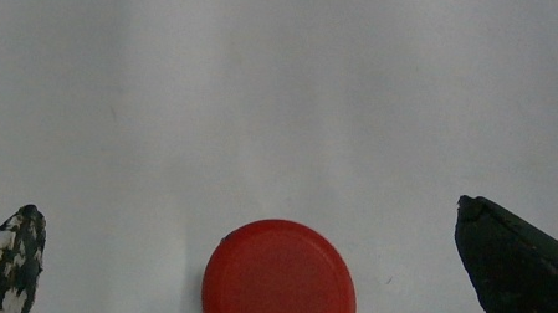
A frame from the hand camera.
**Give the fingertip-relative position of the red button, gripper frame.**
right by 0.9 centimeters, down by 3.6 centimeters, forward by 0.9 centimeters

